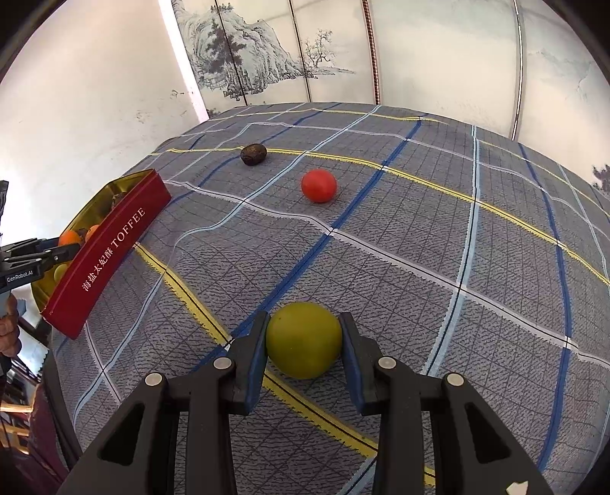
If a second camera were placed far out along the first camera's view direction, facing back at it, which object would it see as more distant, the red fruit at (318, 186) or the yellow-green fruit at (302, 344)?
The yellow-green fruit.
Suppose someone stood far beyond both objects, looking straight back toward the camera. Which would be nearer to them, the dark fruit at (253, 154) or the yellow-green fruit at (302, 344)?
The dark fruit.
